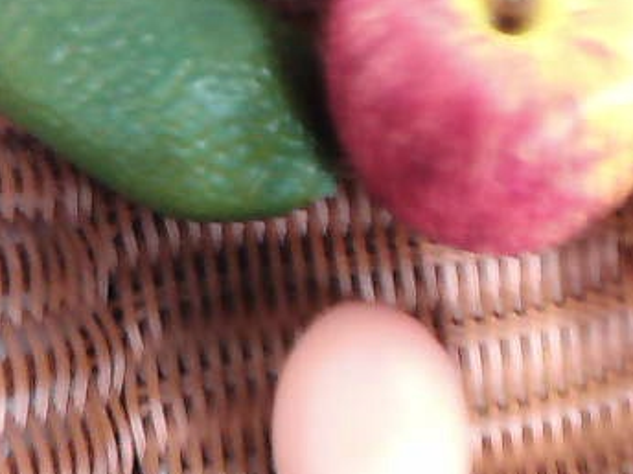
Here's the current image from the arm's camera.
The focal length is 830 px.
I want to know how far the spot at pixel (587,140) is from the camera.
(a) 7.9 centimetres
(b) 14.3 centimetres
b
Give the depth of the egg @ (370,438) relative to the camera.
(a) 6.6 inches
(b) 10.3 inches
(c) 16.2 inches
a
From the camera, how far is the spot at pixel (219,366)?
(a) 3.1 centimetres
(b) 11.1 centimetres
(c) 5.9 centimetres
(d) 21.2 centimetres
d
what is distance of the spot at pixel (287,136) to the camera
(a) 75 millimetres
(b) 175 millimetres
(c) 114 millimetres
b
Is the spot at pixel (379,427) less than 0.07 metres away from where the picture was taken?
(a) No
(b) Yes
a
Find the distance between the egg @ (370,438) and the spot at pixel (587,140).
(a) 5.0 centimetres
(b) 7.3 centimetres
b
